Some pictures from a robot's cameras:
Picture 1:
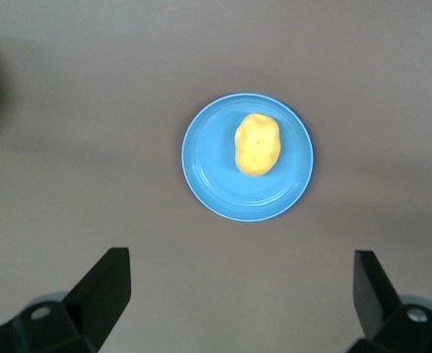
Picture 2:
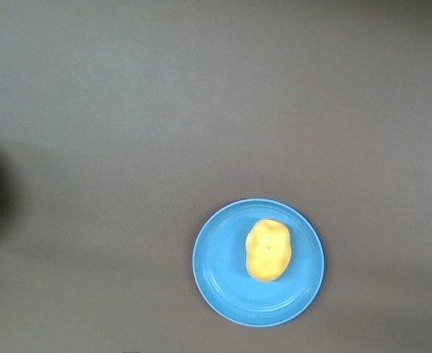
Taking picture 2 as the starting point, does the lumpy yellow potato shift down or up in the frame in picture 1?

up

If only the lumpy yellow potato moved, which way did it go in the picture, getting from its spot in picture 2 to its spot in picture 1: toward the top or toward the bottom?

toward the top

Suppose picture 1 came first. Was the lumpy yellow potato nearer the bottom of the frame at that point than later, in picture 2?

no

